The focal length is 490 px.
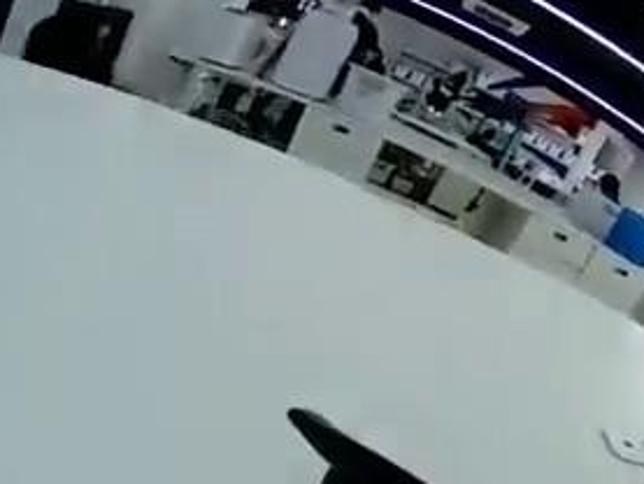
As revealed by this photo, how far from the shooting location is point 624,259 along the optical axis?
2134mm

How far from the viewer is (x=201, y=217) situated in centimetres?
53.6

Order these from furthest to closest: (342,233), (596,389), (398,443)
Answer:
(342,233)
(596,389)
(398,443)

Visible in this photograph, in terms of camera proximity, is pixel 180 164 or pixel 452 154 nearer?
pixel 180 164

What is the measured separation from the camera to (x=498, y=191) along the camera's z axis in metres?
2.249

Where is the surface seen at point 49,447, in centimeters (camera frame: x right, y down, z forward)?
(-14.5, 9.0, 20.5)

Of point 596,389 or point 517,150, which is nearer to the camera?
point 596,389

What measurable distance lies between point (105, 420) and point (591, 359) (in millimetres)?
614

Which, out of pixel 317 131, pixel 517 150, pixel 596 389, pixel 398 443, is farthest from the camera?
pixel 517 150

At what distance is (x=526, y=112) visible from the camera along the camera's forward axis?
5.353 m

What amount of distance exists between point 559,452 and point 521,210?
2.112 meters

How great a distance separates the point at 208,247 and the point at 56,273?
0.164 metres

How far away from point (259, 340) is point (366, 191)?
2.021ft

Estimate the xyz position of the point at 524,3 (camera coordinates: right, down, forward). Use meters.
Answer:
(2.049, -2.834, 4.804)

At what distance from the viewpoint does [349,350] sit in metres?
0.396

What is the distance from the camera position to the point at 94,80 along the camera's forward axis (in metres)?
1.966

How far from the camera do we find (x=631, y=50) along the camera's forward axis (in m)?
3.976

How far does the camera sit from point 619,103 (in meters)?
5.582

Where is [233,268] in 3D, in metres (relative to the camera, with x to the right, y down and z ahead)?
(-0.083, 0.022, 0.453)

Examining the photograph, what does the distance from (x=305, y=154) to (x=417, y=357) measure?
1.827 metres

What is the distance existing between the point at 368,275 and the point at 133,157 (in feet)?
1.198

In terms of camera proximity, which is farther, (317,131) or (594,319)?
(317,131)

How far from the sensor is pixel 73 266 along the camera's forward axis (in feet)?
1.174
